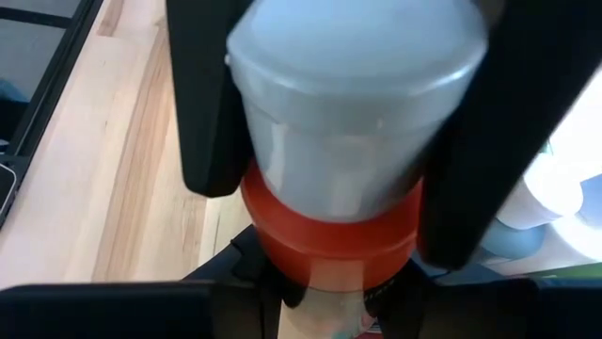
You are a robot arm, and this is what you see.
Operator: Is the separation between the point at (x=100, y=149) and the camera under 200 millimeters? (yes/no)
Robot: no
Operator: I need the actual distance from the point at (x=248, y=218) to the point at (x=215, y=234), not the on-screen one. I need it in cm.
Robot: 2.9 centimeters
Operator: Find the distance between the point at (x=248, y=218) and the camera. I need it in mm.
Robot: 259 millimeters
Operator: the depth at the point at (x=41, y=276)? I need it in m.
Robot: 0.212 meters
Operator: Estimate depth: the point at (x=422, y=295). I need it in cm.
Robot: 6.1 centimeters
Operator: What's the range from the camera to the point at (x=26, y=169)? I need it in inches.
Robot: 9.4 inches
